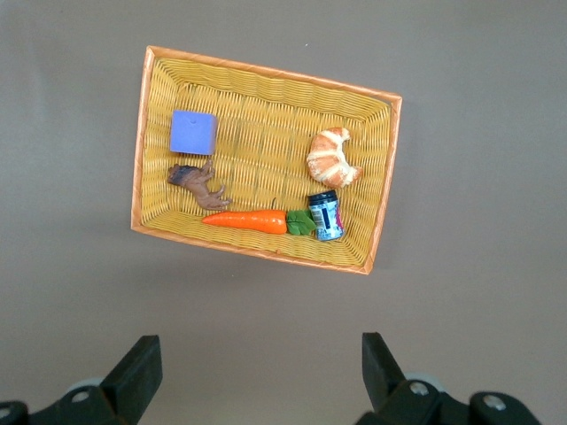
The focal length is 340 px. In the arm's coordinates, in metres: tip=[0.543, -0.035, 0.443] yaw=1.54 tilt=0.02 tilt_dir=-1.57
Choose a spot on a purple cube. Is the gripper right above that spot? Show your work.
Purple cube: at (193, 128)
Going straight down, the gripper lands at: (282, 222)
Error right in the image ≈ -0.132 m
Error up in the image ≈ 0.147 m
Image right, in the arm's axes = (cos(yaw), sin(yaw)) = (cos(1.54), sin(1.54)) = (0.031, 1.000)
Image up, in the arm's axes = (-sin(yaw), cos(yaw)) = (-1.000, 0.031)
Move = error right · image right + error up · image up = -0.132 · (0.031, 1.000) + 0.147 · (-1.000, 0.031) = (-0.151, -0.127) m
New position = tip + move = (0.543, -0.035) + (-0.151, -0.127) = (0.392, -0.162) m
Length of the move = √((-0.151)² + (-0.127)²) = 0.197 m
Lined up (within 0.02 m)? 0.197 ≥ 0.02, so no
